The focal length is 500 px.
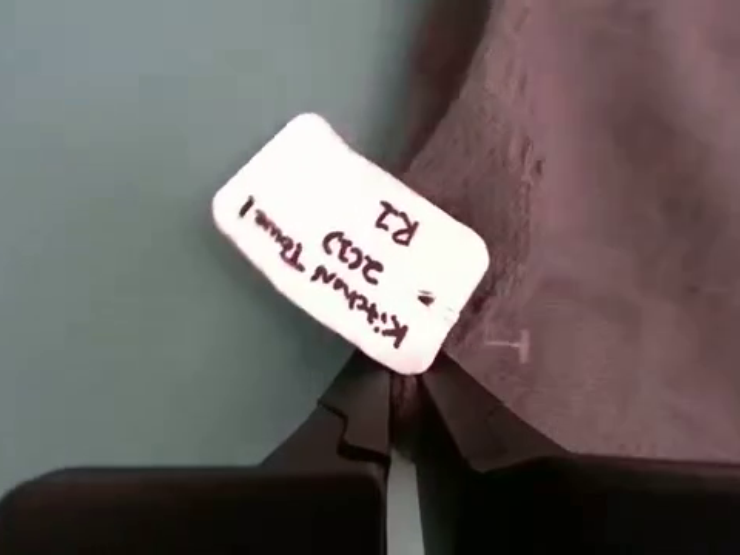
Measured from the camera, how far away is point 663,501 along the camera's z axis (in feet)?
0.115

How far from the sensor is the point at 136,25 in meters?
0.103

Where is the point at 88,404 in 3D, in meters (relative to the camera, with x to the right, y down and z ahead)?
(-0.058, 0.026, 0.098)

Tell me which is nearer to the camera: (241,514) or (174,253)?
(241,514)

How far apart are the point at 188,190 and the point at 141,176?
0.010 metres

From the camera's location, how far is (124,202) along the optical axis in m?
0.102

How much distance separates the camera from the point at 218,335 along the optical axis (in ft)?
0.354

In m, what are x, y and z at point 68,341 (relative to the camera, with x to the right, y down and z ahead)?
(-0.061, 0.013, 0.097)

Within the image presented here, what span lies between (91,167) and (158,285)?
0.028m

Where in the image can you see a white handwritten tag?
(352, 264)

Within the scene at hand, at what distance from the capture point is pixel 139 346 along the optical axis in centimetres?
10.2

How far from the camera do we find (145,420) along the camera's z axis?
0.102 m

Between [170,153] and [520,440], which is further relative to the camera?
[170,153]

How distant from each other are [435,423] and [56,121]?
0.308 ft

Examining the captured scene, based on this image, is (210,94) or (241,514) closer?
(241,514)

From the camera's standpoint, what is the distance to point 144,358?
10.2 centimetres

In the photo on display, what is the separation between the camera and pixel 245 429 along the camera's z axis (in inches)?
4.31
